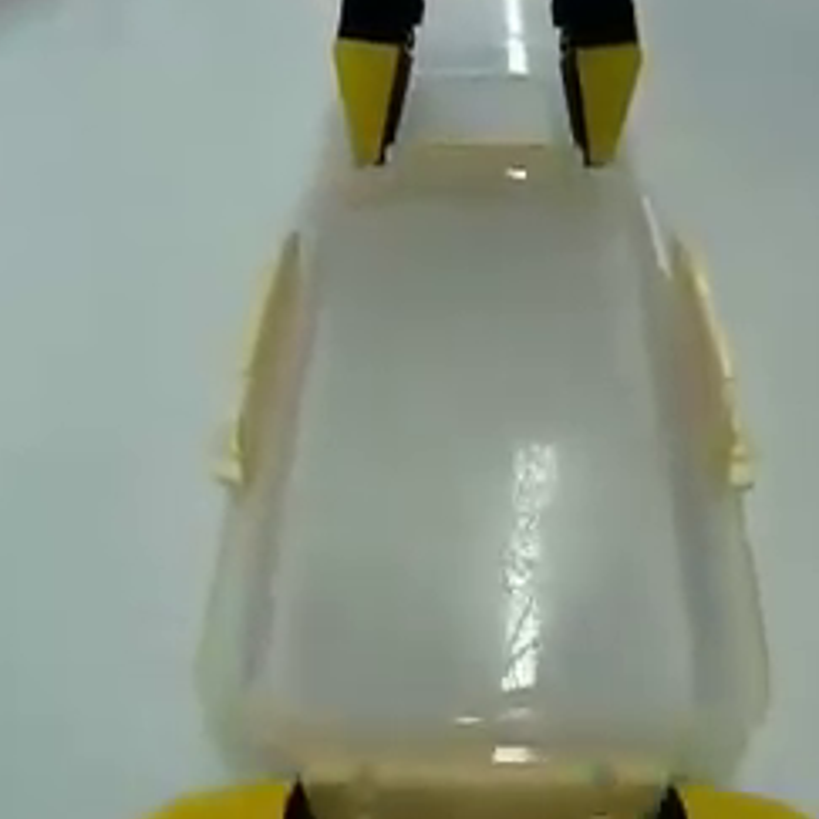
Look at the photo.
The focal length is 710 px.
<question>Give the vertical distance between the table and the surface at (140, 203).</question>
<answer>Roughly 0 mm.</answer>
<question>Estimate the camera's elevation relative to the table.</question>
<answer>Roughly 138 mm.</answer>
